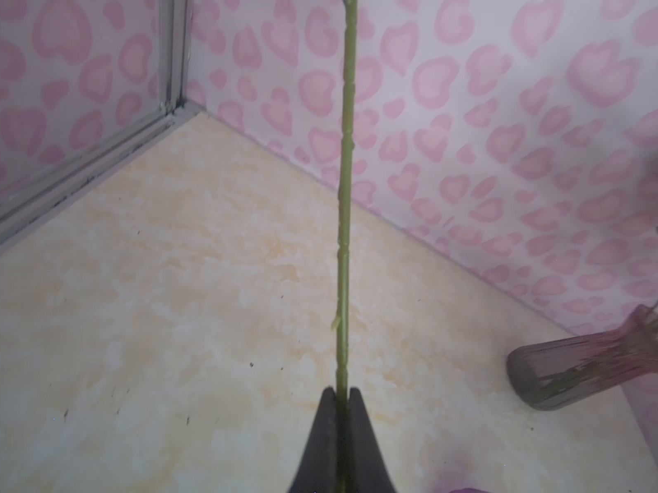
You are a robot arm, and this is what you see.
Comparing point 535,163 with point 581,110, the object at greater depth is point 535,163.
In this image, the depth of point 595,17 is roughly 0.348 metres.
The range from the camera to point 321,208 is 0.524 metres.
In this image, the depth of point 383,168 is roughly 0.549 metres.
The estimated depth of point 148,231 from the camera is 0.359 metres.
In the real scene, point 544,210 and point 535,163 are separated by 0.104 metres, point to point.
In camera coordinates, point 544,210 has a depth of 0.525 metres.
